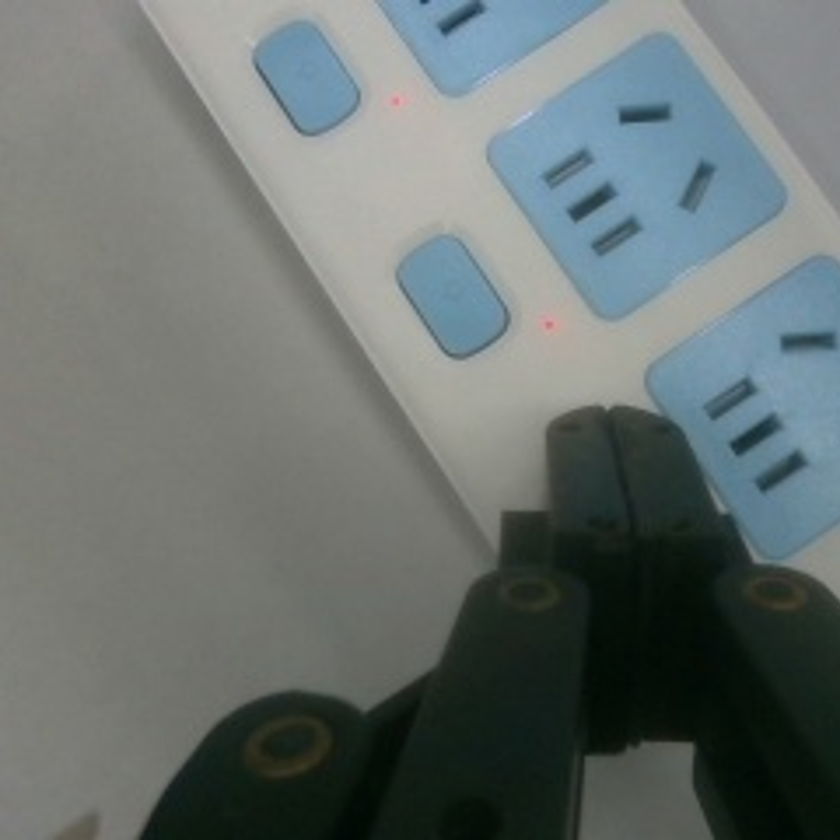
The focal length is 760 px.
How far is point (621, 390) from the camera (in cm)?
11.2
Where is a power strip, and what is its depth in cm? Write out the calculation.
Position in the image: (579, 243)
Edges: (394, 391), (773, 126)
Size in the image = sqrt((773 - 394)^2 + (391 - 126)^2) = 462 px
Physical size: about 7.0 cm
Depth = focal length * physical size / size in the image = 760 * 7.0 / 462 = 11.5 cm
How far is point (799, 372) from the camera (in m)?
0.11
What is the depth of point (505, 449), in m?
0.11
